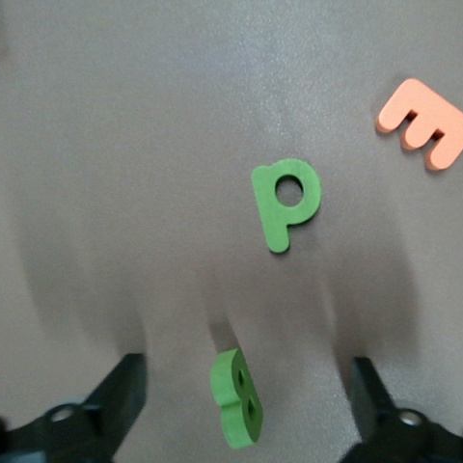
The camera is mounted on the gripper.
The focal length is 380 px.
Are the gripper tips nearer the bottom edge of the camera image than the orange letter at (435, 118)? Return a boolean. true
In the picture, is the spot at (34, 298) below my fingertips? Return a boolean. false
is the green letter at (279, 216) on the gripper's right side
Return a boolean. true
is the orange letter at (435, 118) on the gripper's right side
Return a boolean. true
